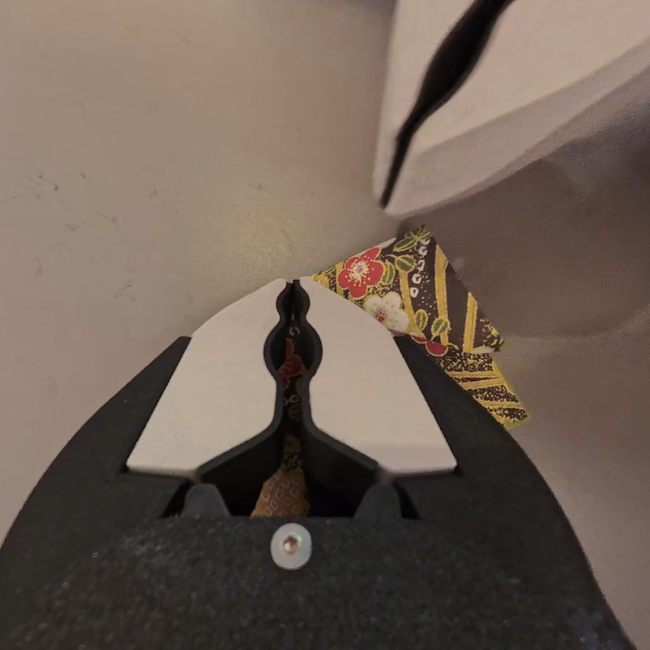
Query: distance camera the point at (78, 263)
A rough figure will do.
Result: 15 cm
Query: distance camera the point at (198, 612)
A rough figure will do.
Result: 4 cm
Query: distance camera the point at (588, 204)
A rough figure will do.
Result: 15 cm
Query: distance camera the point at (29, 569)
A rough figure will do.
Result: 5 cm
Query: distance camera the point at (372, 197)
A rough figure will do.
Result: 15 cm
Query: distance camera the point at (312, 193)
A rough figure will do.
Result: 15 cm
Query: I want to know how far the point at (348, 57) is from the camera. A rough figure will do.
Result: 16 cm
